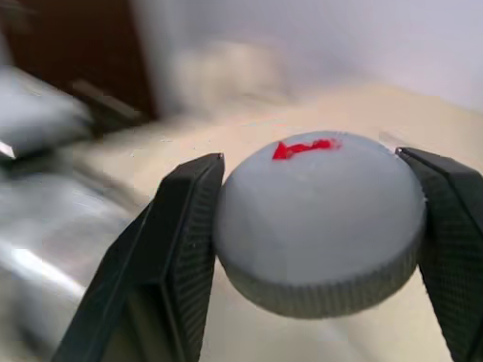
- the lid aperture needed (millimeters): 43
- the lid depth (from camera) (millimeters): 73
